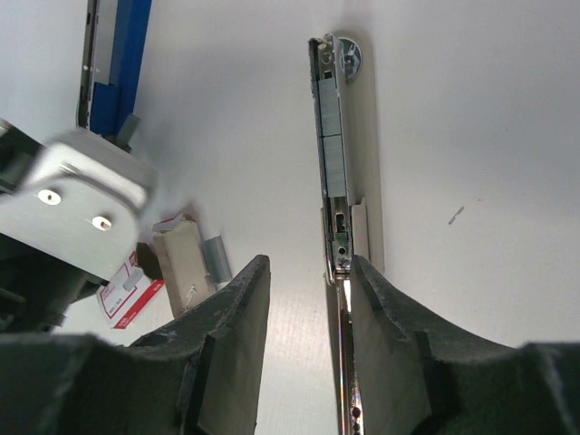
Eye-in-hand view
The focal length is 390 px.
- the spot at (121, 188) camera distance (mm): 151
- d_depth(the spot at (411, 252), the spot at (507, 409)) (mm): 192
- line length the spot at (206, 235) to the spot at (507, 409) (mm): 276
